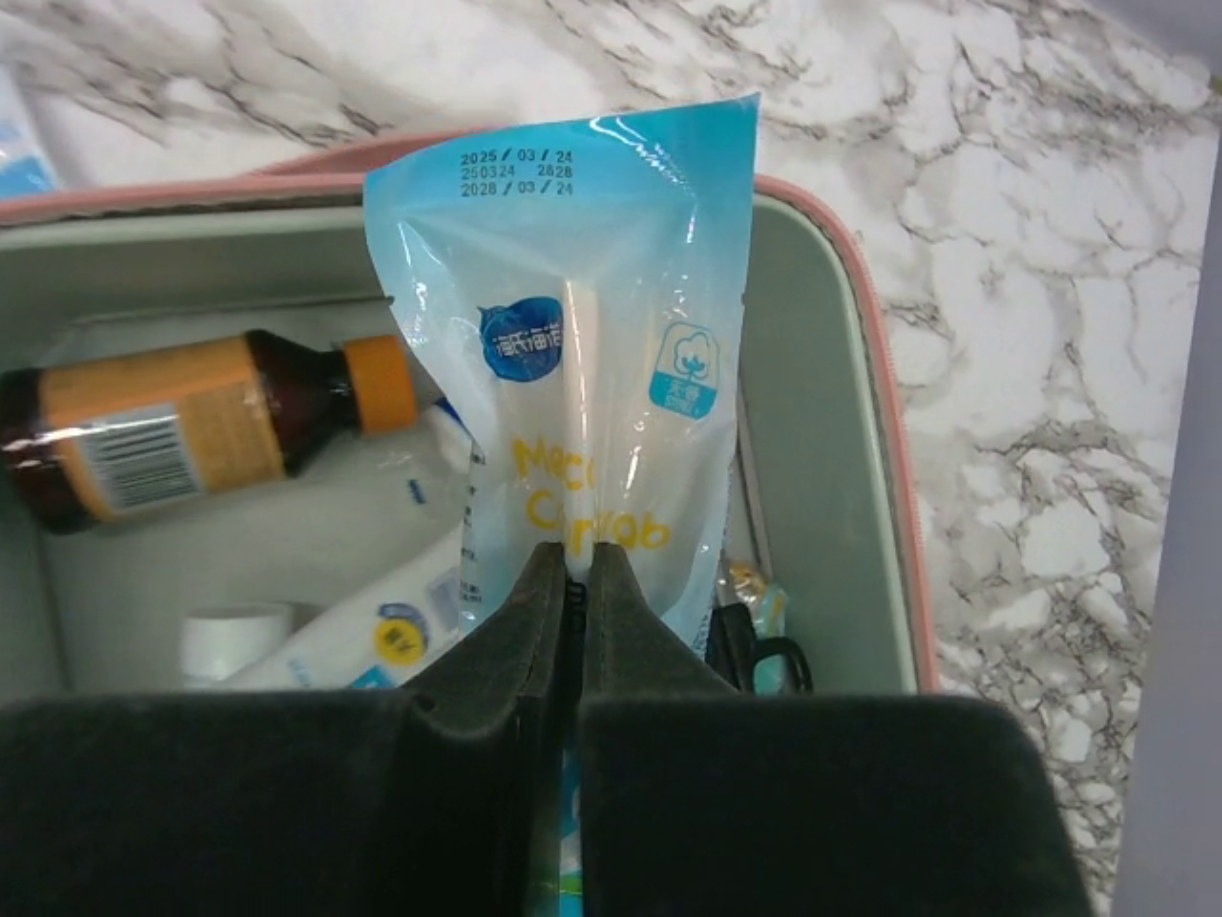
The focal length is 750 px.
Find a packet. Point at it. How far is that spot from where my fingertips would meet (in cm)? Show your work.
Where the fingertips would meet: at (585, 562), depth ≈ 14.9 cm
Packet: at (562, 262), depth ≈ 13.6 cm
Ahead = object depth − fingertip depth = 13.6 − 14.9 = -1.3 cm
Right of the fingertips ≈ -0.4 cm
Down from the fingertips ≈ -5.6 cm
Straight-line distance = √(ahead² + right² + down²) = √((-1.3)² + (-0.4)² + (-5.6)²) = 5.8 cm
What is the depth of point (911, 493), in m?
0.23
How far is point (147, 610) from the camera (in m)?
0.23
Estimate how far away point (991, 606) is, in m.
0.35
